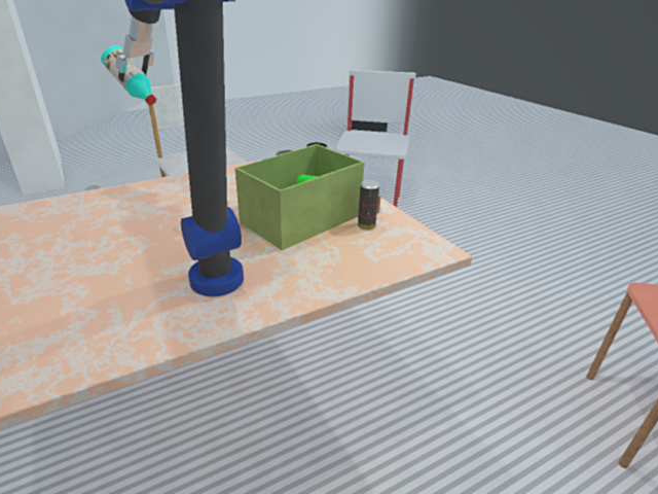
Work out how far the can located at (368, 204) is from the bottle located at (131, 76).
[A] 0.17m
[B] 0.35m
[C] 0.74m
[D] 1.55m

C

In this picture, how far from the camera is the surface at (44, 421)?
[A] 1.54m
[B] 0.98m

A

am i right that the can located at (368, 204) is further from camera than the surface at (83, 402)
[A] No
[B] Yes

A

